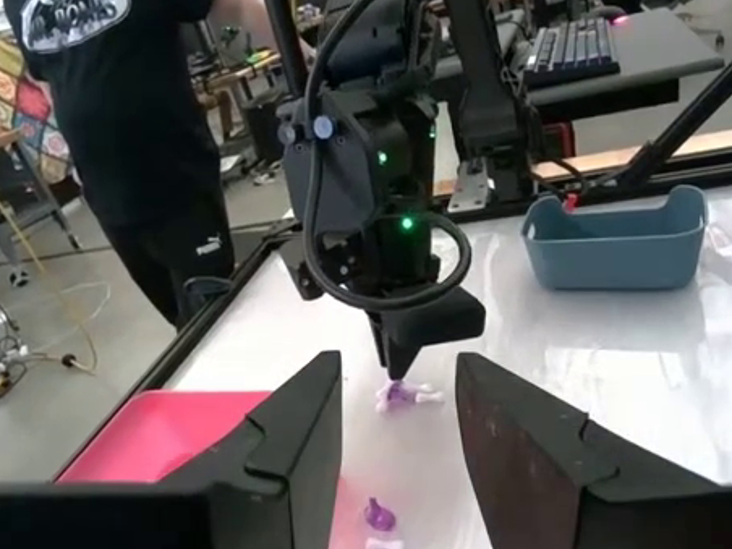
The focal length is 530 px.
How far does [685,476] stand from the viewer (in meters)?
0.062

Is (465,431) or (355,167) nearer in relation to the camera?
(465,431)

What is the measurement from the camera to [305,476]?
0.064 m

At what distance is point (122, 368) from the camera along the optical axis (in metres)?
2.349

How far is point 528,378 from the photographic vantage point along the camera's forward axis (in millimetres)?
423

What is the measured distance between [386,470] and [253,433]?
0.337 metres

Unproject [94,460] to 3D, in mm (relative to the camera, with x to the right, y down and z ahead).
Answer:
(-208, 143, 391)

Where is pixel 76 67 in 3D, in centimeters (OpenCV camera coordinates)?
(-60.2, -43.1, 107.4)

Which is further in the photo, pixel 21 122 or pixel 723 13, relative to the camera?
pixel 21 122

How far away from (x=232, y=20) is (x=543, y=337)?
41.63 inches

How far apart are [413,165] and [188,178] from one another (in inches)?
39.20

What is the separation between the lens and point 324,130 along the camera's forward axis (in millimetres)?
290

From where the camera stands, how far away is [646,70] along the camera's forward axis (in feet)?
2.822

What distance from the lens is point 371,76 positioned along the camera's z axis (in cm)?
33.9

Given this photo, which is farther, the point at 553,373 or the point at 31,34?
the point at 31,34

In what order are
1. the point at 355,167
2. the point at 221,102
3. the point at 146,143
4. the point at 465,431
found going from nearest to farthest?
1. the point at 465,431
2. the point at 355,167
3. the point at 146,143
4. the point at 221,102

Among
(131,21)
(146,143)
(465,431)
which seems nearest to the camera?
(465,431)

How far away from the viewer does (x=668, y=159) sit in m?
0.611

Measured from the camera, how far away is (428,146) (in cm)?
36.2

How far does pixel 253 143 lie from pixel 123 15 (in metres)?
3.613

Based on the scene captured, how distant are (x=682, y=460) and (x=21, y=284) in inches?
173.75

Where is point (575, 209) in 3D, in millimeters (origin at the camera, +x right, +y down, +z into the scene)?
(259, -80, 656)
